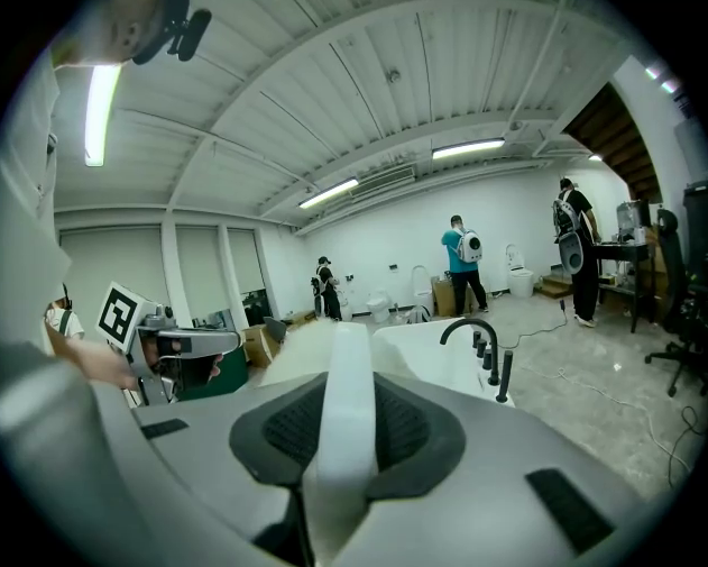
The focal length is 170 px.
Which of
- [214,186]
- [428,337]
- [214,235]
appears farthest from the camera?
[214,235]

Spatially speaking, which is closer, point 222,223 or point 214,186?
point 214,186

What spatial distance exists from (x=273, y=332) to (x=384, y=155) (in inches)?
123.22

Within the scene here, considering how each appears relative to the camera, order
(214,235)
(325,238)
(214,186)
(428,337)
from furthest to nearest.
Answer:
(325,238) > (214,235) > (214,186) > (428,337)

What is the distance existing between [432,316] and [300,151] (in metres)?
3.211

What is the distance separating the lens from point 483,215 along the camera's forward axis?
275.0cm

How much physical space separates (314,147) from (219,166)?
122.6 cm

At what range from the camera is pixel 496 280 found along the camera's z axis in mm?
2771

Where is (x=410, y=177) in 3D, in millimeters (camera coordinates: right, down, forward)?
(996, -1881, 2678)

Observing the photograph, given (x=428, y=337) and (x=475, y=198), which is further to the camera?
(x=475, y=198)

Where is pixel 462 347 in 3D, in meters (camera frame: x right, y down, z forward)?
(0.667, 0.388, 0.899)

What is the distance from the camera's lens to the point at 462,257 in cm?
219.8

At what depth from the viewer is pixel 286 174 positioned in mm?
2218

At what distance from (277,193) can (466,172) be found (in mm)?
3454

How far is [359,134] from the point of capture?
5.863ft

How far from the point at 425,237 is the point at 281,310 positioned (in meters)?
3.256

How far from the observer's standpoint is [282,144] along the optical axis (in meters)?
1.623

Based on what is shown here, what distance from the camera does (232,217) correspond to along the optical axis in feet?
8.218

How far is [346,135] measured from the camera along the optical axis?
1.760m

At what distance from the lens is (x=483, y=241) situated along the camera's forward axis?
9.235 ft

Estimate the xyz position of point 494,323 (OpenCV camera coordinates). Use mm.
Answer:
(1852, 522, 1837)

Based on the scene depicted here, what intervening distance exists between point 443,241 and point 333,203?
2.373 m
